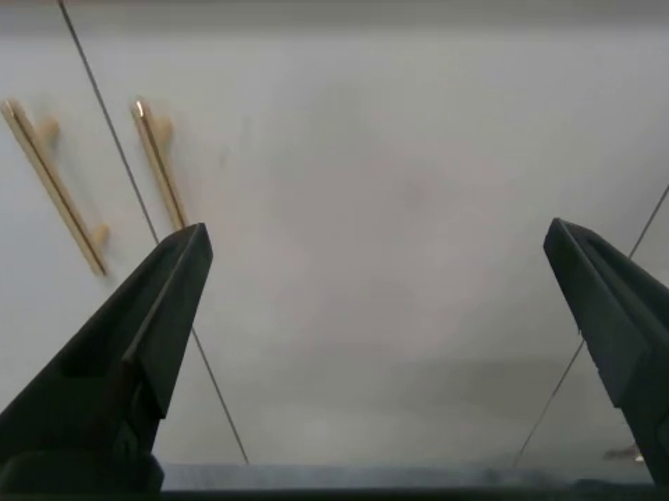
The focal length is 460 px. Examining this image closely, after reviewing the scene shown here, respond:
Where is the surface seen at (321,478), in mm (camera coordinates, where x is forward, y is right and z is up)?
(799, -23, -405)

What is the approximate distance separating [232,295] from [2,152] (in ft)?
0.666

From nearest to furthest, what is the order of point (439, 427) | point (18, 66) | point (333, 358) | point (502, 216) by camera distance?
point (18, 66)
point (502, 216)
point (333, 358)
point (439, 427)

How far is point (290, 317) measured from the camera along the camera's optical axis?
0.445 metres

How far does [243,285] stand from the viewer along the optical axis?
1.352 ft

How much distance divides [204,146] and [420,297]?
22.9 centimetres

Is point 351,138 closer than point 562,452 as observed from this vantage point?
Yes

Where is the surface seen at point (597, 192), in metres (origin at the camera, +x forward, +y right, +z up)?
(0.325, 0.192, 0.042)

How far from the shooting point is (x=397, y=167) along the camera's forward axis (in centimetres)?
31.5

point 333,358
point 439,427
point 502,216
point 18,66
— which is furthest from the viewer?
point 439,427

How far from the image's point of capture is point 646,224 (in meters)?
0.346

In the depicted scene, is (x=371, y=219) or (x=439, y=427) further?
(x=439, y=427)

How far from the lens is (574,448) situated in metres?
0.652

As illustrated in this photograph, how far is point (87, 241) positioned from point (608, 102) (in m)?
0.391

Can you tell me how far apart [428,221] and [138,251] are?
0.786ft

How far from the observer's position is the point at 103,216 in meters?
0.356

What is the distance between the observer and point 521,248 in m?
0.368

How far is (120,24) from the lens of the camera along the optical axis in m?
0.250

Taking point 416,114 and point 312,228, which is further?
point 312,228

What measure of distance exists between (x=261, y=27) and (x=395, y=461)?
2.175 feet

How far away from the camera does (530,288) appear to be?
40.5 centimetres

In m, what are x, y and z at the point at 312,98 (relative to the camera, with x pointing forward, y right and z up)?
(0.280, -0.013, 0.093)

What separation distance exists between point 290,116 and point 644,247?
302mm
